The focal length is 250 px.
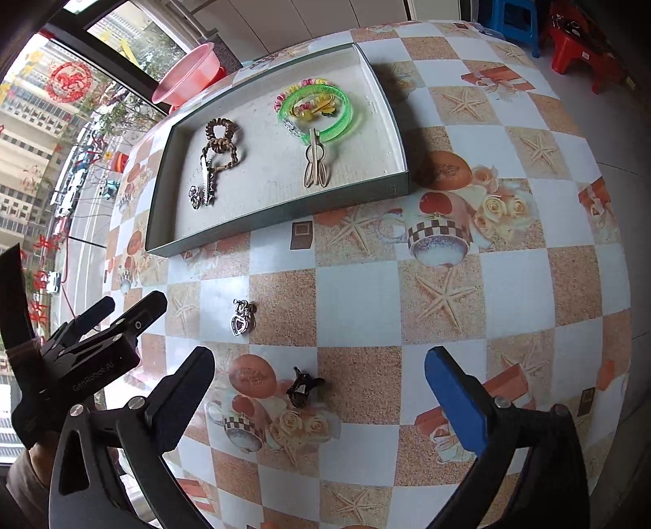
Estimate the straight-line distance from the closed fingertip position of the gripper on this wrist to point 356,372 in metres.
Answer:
0.07

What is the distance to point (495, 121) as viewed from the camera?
164 millimetres

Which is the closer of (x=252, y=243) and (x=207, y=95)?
(x=252, y=243)

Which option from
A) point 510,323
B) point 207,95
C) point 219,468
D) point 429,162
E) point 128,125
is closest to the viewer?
point 510,323

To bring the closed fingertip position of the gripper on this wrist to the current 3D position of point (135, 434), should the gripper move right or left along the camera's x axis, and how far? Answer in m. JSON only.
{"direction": "left", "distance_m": 0.054}

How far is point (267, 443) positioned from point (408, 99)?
37.1cm

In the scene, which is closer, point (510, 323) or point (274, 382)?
point (510, 323)

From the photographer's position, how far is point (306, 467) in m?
0.18

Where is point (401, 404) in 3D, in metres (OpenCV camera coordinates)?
(0.063, 0.096, 0.165)

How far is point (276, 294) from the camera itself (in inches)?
8.50

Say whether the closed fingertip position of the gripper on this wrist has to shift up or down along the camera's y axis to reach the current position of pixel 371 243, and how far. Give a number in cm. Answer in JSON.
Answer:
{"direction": "up", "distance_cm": 6.4}

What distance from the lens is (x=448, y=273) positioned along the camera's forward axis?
169 millimetres

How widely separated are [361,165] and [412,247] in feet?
0.29

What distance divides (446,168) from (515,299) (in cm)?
12.1

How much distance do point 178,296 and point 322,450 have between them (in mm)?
227

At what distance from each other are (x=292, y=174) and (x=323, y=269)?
0.327 feet

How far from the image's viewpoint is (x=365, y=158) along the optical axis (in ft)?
0.67

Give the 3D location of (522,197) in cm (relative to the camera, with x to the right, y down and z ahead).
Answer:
(17.2, -6.8, 15.1)

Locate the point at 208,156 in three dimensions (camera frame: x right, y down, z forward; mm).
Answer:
(-145, -160, 278)

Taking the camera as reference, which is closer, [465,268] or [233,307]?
[465,268]

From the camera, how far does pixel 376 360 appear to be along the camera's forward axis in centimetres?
17.8

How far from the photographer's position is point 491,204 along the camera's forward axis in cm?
16.1

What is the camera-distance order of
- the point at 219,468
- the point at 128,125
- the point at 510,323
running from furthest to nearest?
the point at 128,125 → the point at 219,468 → the point at 510,323

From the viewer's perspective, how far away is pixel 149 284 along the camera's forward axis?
0.29 meters

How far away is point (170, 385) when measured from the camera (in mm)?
73

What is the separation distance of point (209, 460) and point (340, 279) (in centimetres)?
25.9

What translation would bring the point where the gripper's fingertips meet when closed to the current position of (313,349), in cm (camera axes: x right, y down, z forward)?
(-0.6, 2.1, 6.7)
